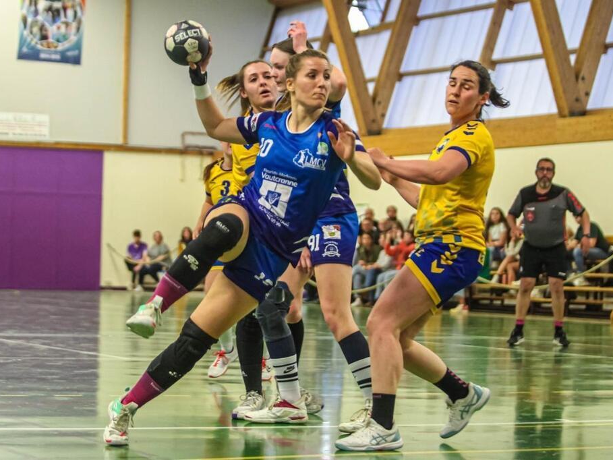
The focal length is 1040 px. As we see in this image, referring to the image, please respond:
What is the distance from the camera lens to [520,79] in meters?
22.0

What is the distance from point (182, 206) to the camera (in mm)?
29688

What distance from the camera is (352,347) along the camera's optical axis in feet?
17.4

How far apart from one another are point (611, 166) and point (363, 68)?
30.8ft

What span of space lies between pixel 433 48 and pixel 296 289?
19.8m

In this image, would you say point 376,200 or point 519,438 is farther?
point 376,200

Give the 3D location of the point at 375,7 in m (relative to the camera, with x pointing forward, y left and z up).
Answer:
(26.60, -1.76, 5.70)

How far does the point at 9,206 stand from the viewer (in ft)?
90.5

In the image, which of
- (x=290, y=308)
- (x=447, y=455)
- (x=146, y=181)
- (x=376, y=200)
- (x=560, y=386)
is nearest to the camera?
(x=447, y=455)

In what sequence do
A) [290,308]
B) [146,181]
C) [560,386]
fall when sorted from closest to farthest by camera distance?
[290,308]
[560,386]
[146,181]

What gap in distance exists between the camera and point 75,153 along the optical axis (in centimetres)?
2807

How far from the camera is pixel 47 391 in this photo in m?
6.06

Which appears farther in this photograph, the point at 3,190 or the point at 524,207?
the point at 3,190

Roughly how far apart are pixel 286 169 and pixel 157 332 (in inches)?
285

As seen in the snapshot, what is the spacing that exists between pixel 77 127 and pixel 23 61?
2.20 m

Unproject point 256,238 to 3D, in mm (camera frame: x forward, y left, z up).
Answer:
(4570, 219, -37)

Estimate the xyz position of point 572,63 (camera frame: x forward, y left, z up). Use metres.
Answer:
(20.59, -5.30, 3.31)

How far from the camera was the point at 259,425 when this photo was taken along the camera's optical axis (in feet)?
17.0

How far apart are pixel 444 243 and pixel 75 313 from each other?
10857mm

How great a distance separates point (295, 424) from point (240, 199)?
1290 mm

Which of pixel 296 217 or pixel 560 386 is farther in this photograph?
pixel 560 386

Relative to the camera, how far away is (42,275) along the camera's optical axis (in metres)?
27.8

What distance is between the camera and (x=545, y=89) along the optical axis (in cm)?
2131
